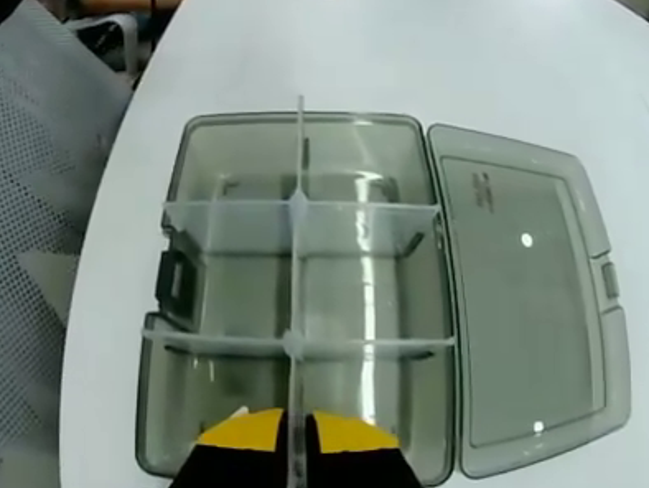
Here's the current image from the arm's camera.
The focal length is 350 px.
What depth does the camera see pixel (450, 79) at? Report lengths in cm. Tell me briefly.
The estimated depth of pixel (450, 79) from the camera is 24.0 centimetres.

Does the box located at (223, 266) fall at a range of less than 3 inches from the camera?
no

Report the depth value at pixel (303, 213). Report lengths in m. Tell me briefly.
The range from the camera to pixel (303, 213) is 0.137 metres.

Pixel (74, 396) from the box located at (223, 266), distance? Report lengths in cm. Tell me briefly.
The segment joining pixel (74, 396) and the box located at (223, 266) has a length of 11.4 centimetres.

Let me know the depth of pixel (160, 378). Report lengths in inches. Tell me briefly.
Pixel (160, 378) has a depth from the camera of 4.7 inches.

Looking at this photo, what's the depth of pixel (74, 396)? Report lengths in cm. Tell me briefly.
From where the picture was taken, pixel (74, 396) is about 14.0 centimetres away.

